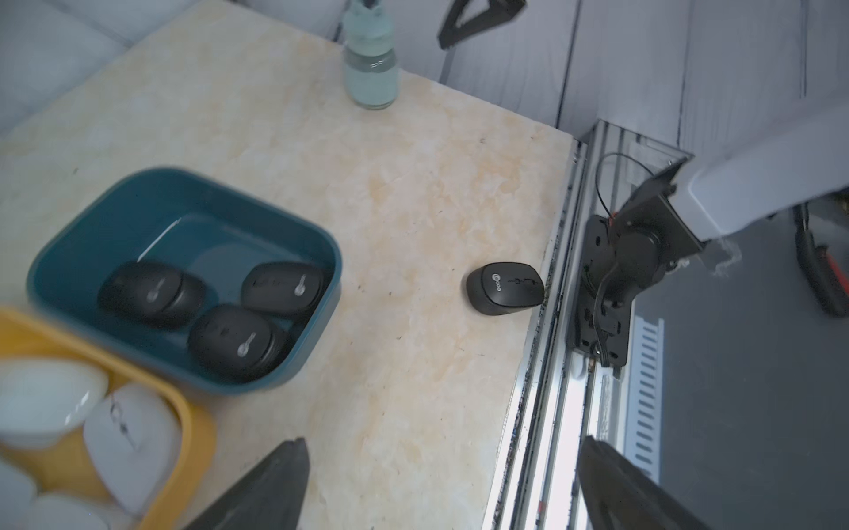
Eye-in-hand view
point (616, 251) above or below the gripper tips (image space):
Above.
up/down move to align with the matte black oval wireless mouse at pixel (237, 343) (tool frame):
8.5 cm down.
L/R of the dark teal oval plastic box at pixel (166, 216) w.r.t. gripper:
Left.
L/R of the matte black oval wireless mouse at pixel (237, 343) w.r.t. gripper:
Left.
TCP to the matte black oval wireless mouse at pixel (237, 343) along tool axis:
15.5 cm.
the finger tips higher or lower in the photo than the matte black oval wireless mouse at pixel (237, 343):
Lower.
